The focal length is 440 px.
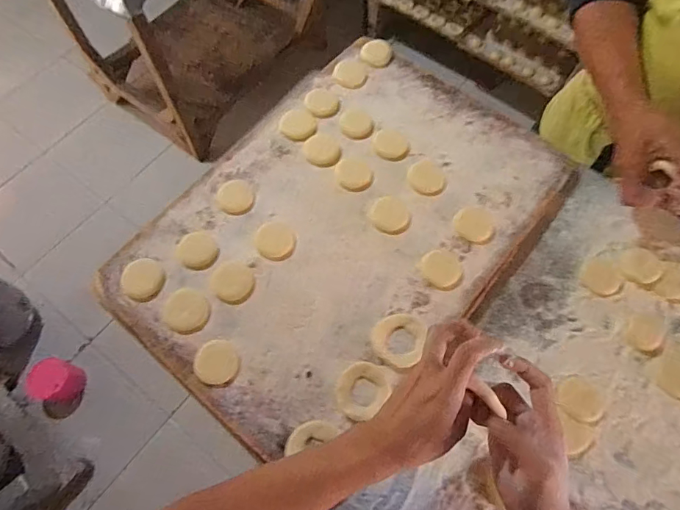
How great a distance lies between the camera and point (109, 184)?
1.871 m

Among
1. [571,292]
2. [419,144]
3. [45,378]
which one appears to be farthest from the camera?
[45,378]

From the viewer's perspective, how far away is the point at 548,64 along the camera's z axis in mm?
1656

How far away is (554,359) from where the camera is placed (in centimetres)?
57.8

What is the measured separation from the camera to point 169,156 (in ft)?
6.088

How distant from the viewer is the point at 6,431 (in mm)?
1329

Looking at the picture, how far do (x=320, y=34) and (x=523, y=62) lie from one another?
94.1 centimetres

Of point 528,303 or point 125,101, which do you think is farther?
point 125,101

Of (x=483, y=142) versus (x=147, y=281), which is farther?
(x=483, y=142)

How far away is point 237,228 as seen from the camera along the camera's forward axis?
635 millimetres

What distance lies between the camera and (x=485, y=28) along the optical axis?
176.1 cm

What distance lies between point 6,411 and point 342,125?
1410mm

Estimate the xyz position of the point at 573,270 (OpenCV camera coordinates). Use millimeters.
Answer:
(335, 23, 627)

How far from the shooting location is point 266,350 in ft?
1.842

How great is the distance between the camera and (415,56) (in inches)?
71.80

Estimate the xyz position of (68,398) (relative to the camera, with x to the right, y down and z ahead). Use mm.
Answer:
(-887, 470, 1425)

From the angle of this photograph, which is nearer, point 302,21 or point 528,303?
point 528,303

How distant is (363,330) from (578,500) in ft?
1.044

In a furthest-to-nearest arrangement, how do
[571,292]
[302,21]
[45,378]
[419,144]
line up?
[302,21] > [45,378] > [419,144] > [571,292]

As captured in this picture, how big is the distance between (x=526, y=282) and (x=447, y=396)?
0.300 metres

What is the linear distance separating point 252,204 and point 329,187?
0.118m

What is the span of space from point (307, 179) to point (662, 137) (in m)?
0.464

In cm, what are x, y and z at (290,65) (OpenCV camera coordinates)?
(-23.9, -90.6, 207.9)
